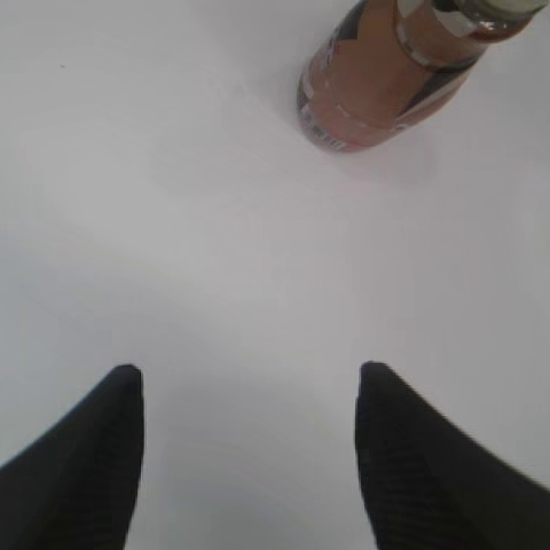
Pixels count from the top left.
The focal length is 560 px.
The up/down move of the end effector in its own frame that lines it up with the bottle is 2.6 in up.
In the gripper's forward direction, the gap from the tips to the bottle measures 4.6 in.
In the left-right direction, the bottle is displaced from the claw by 2.1 in right.
